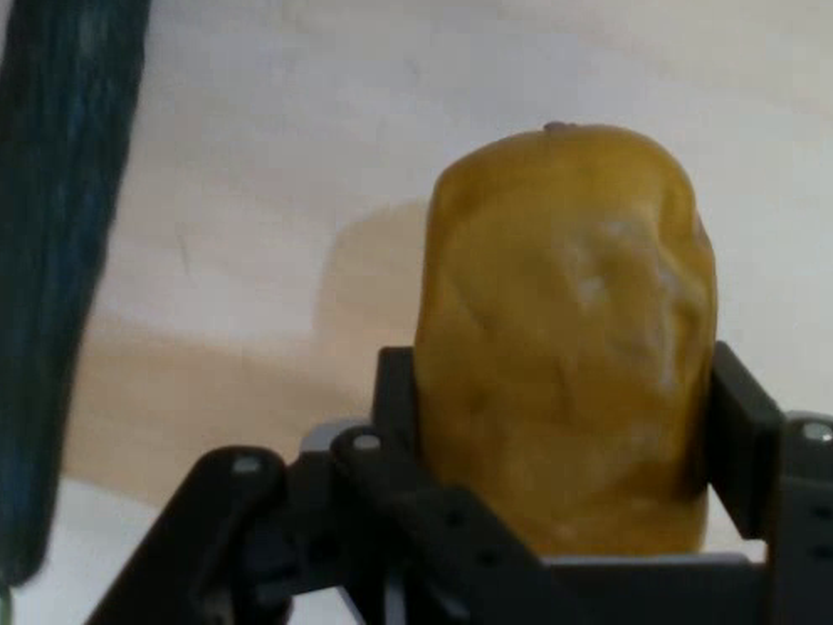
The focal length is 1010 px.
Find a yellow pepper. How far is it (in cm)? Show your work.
Location: (566, 331)
Edges: (417, 331), (711, 347)
Apparent span = sqrt((711 - 417)^2 + (347 - 331)^2) = 294 px
Physical span: about 4.6 cm
Depth = focal length * physical span / apparent span = 1010 * 4.6 / 294 = 15.8 cm
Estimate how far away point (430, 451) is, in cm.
16.4
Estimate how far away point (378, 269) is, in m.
0.283
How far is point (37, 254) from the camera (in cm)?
25.6
